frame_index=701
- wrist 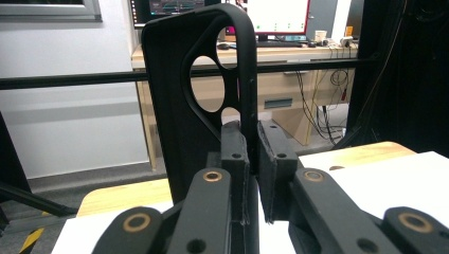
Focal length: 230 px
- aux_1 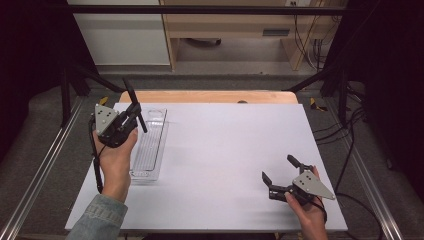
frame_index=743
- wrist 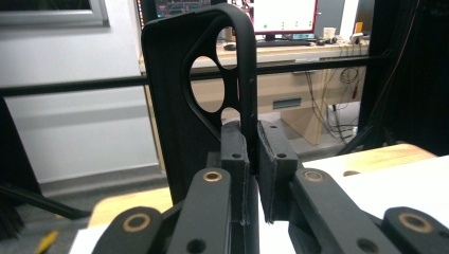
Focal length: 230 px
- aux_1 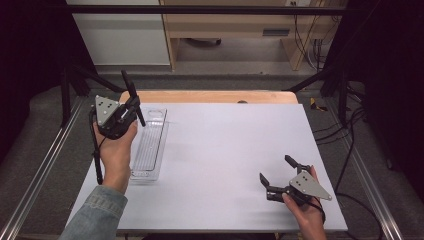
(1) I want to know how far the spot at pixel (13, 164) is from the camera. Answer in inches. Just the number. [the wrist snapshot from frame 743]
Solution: 40
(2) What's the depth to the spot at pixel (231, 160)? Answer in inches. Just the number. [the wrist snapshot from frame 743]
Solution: 3
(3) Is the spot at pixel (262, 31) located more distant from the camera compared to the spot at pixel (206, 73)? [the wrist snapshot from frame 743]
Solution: yes
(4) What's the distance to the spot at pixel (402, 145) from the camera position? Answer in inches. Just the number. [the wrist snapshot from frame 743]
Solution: 25
